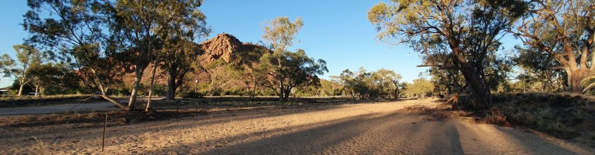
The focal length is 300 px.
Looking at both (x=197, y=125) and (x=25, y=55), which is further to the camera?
(x=25, y=55)

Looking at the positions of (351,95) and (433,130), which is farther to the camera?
(351,95)

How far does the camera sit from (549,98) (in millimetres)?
15969

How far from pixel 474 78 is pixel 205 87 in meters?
63.9

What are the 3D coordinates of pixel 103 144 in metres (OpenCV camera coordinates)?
(-3.92, 1.36, 6.14)

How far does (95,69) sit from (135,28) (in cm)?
271

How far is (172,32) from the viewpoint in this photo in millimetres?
16125

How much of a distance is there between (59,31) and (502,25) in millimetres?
21718

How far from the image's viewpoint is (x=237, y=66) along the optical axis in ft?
139

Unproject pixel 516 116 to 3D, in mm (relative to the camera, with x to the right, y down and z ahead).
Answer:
(8337, 1480, 11555)

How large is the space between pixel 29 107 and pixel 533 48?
4020 cm

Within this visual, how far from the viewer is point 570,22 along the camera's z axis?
756 inches

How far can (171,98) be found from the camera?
30688 millimetres

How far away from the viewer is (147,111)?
15.8 m

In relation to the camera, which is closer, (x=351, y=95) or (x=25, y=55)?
(x=25, y=55)

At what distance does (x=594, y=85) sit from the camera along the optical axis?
78.2ft

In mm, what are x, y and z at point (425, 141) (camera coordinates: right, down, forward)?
(3067, 1544, 7277)

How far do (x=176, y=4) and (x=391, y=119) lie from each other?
11551mm

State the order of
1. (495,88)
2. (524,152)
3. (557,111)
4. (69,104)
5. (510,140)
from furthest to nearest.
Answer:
1. (495,88)
2. (69,104)
3. (557,111)
4. (510,140)
5. (524,152)

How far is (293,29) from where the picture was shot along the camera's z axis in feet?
140

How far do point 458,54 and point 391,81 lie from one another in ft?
185

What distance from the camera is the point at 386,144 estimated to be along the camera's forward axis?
688 cm

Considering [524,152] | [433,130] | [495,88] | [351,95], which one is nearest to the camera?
[524,152]
